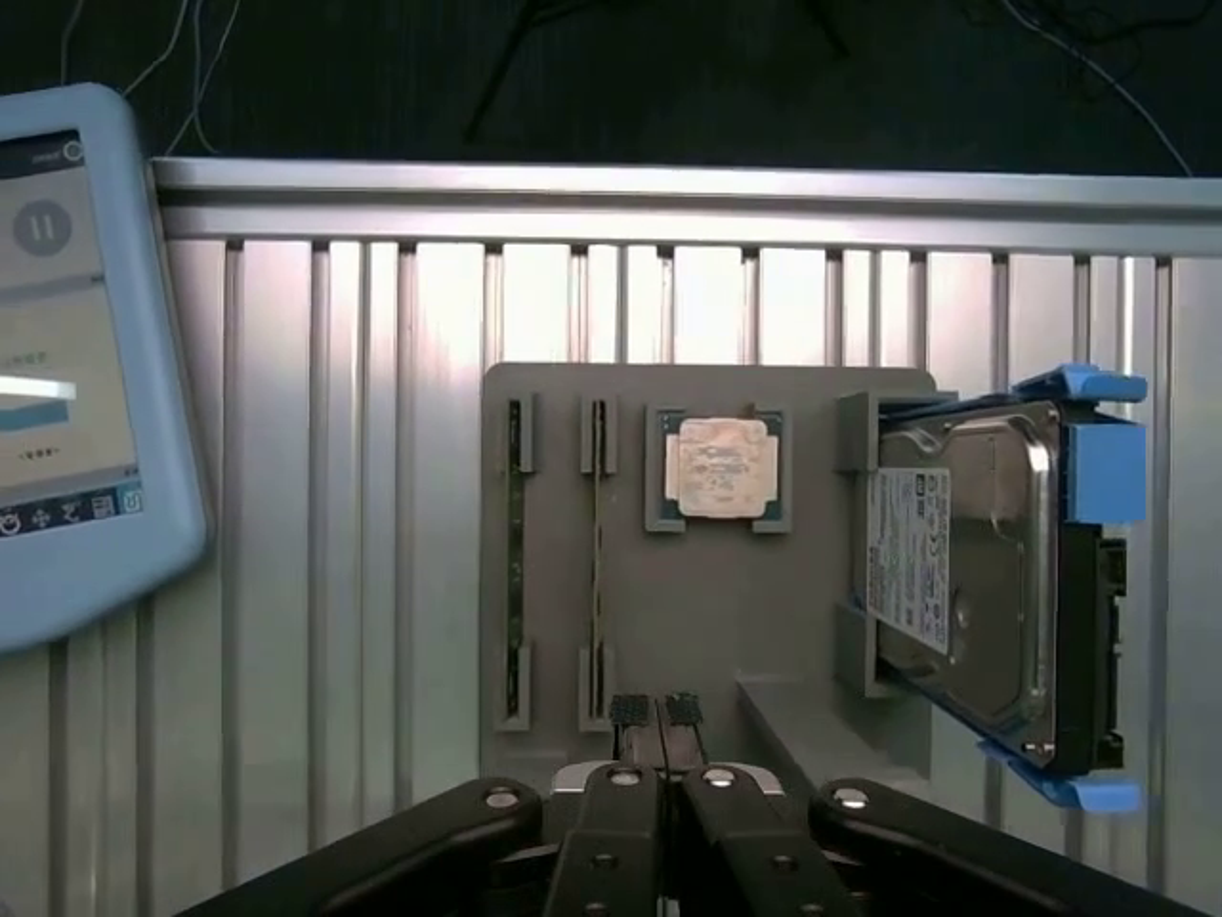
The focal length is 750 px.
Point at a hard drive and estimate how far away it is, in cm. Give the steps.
Location: (999, 619)
Edge pixels: (995, 405), (995, 742)
Apparent size = 742 - 405 = 337 px
Physical size: about 10.0 cm
Distance = focal length * physical size / apparent size = 750 * 10.0 / 337 = 22.3 cm
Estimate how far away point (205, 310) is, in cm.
34.3
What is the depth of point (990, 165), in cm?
119.1
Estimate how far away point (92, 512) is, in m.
0.31
